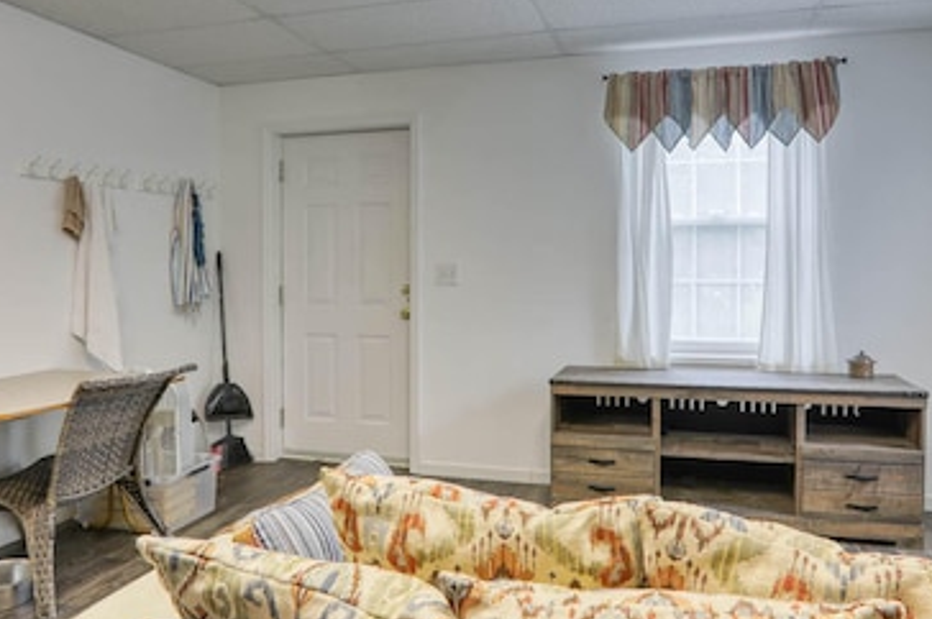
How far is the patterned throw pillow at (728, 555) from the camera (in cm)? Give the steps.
Edges: (638, 520), (844, 553)
Actual size ≈ 33.7 cm
Size in pixels = sqrt((844 - 638)^2 + (553 - 520)^2) = 209 px
Focal length ≈ 720 px
Depth = focal length * actual size / size in pixels = 720 * 33.7 / 209 = 116.1 cm
